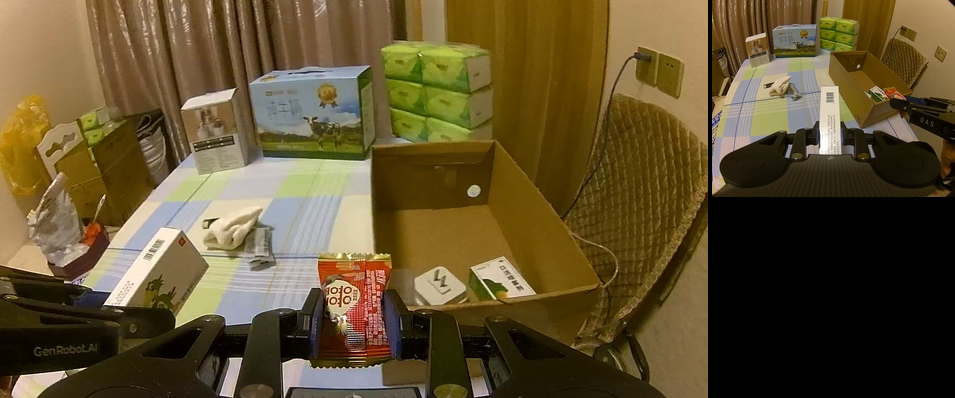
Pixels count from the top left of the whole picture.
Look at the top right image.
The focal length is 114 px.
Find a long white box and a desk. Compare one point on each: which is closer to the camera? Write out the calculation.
Long white box: at (829, 106), depth ≈ 14.8 cm
Desk: at (762, 109), depth ≈ 39.7 cm
Depths: 14.8 < 39.7
Closer: long white box
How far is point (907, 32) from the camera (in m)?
0.68
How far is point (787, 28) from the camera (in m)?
0.56
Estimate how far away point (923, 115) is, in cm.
10.3
